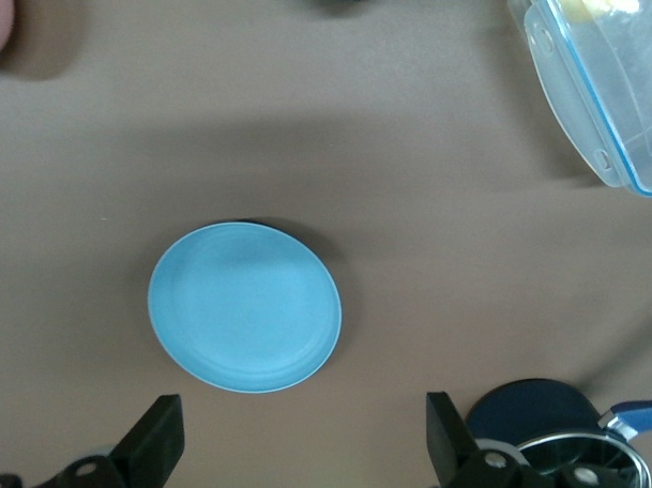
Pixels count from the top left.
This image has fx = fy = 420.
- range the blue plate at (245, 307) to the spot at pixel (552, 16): 36.6 cm
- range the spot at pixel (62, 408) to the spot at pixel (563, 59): 62.8 cm
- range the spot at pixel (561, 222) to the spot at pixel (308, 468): 41.6 cm
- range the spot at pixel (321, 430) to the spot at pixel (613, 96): 44.6 cm
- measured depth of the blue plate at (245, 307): 44.6 cm
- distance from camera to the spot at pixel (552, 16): 26.8 cm
